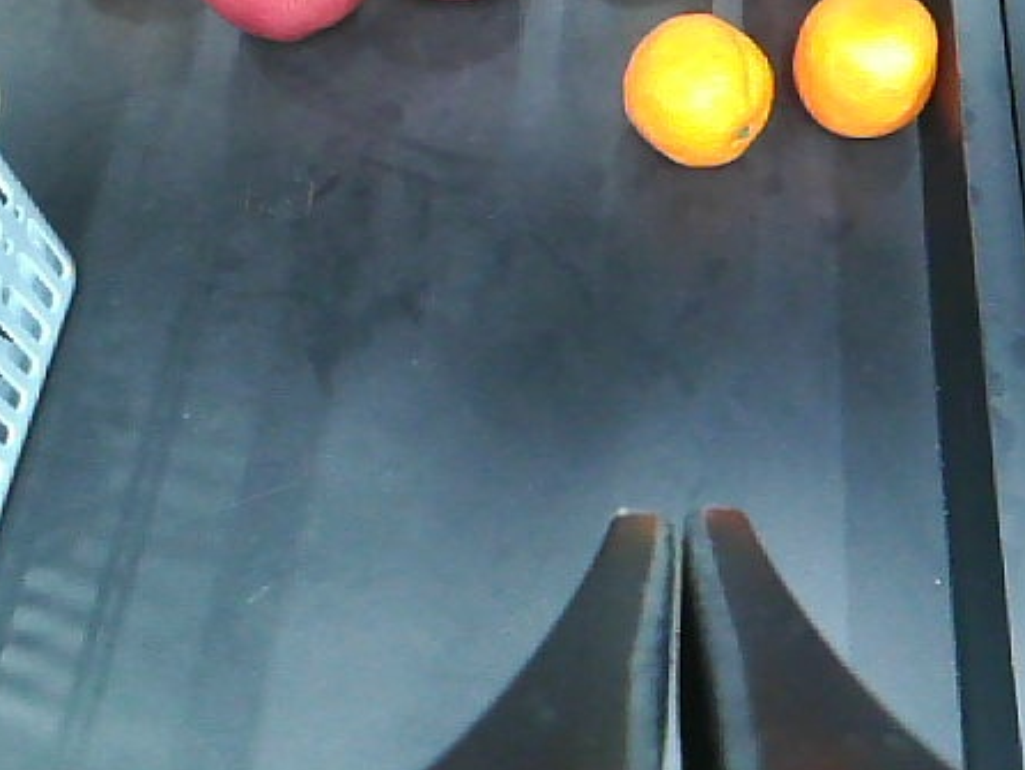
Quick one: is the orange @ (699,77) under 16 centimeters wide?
Yes

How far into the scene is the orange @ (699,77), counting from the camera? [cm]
54 centimeters

